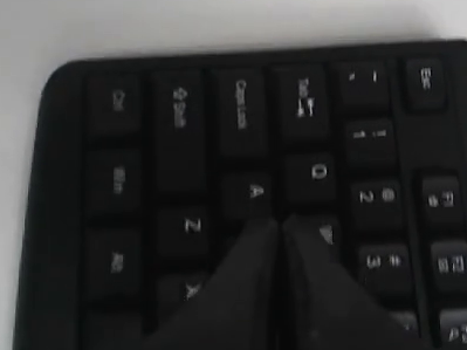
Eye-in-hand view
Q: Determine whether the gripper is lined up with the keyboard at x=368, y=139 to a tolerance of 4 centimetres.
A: Yep
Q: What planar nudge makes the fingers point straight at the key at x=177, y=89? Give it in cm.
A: Left 3.0 centimetres, up 2.3 centimetres
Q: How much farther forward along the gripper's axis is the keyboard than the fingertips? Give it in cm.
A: 5.8 centimetres
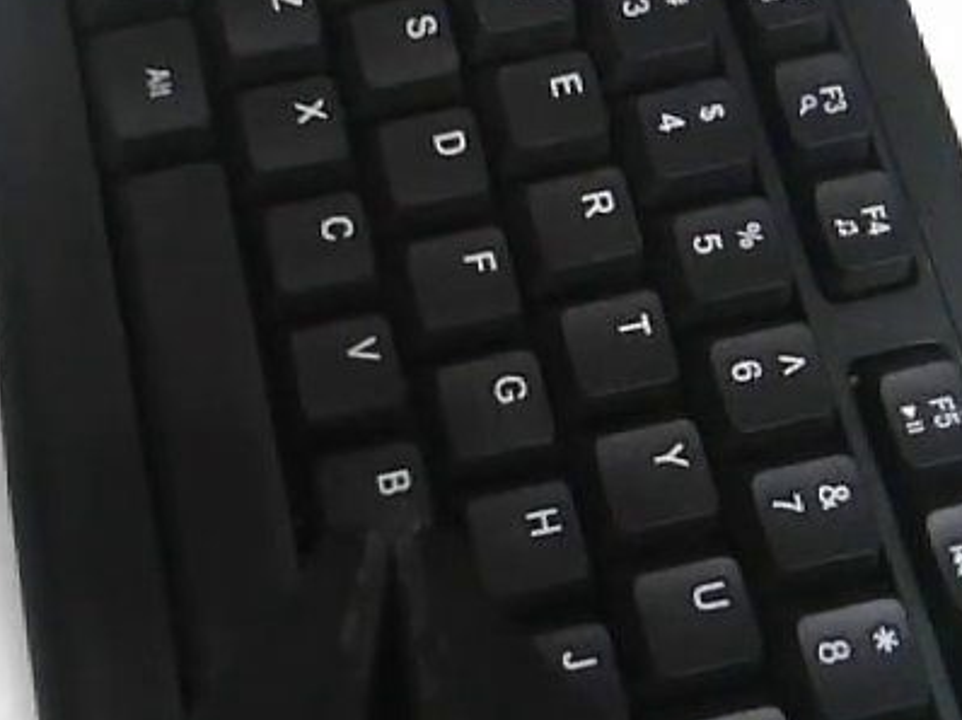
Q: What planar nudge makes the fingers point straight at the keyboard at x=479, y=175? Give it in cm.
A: Right 1.5 centimetres, up 3.6 centimetres
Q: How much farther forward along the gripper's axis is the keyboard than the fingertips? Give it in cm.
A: 6.9 centimetres
